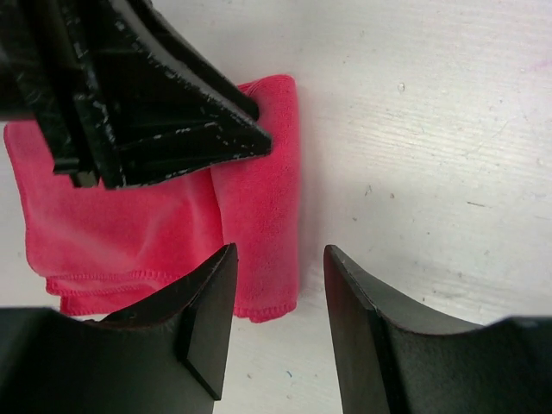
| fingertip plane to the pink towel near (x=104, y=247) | 5.6 centimeters |
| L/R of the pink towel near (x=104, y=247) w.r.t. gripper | Left |
